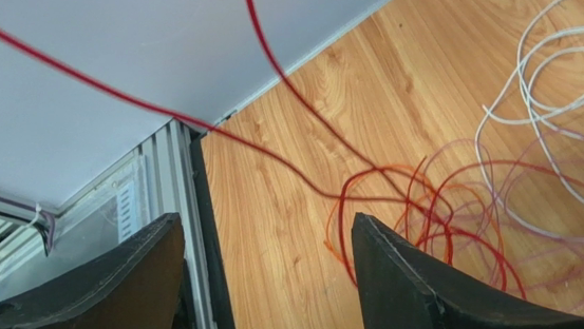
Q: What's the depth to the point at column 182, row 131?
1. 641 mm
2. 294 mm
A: 1
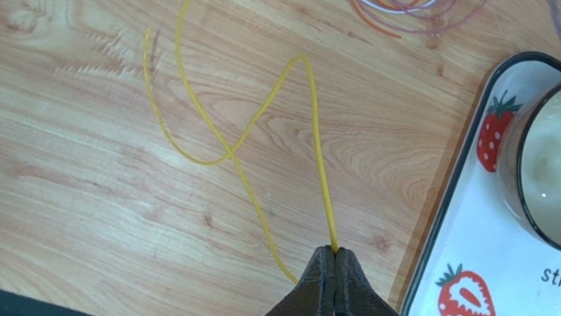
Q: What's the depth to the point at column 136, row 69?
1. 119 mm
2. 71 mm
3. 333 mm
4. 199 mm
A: 3
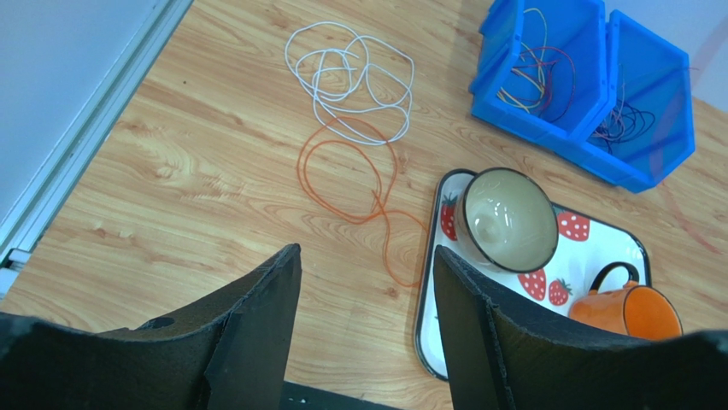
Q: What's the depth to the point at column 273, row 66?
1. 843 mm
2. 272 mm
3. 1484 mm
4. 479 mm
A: 4
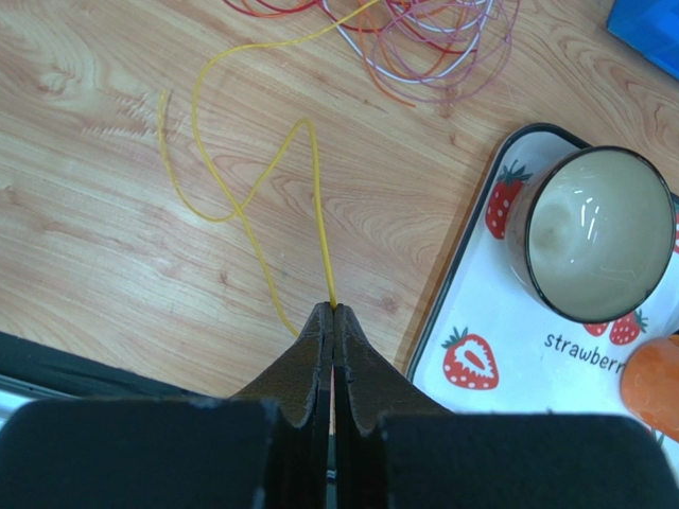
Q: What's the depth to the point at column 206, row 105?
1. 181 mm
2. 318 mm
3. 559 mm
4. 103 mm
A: 2
